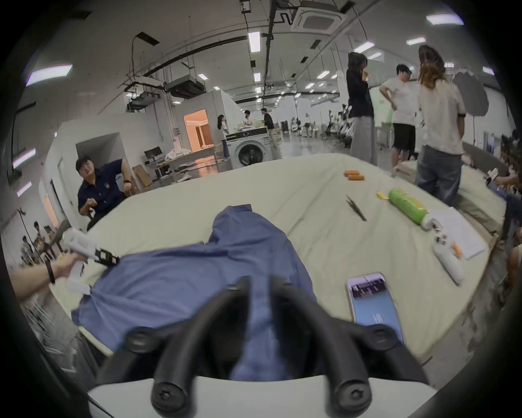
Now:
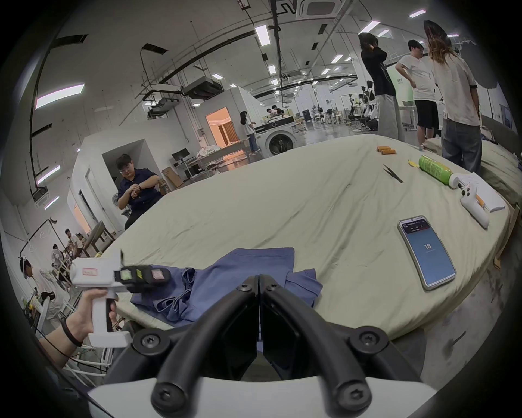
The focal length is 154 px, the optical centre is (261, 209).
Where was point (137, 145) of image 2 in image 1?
[111, 138]
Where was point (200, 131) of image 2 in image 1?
[176, 130]
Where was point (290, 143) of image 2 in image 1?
[260, 154]
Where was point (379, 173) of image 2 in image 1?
[339, 206]
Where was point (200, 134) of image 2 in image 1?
[175, 133]
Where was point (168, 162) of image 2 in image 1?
[140, 159]
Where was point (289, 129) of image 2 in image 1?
[261, 140]
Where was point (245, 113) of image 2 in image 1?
[222, 117]
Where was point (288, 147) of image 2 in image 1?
[258, 157]
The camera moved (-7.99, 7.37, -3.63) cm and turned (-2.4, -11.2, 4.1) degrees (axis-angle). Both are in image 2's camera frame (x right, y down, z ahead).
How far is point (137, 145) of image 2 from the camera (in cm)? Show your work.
Same point in image 1: (111, 138)
Lens distortion: too large to triangulate
Depth by eye: about 425.0 cm
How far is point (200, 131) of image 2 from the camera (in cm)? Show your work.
Same point in image 1: (176, 130)
Lens distortion: too large to triangulate
Depth by eye: about 627.6 cm
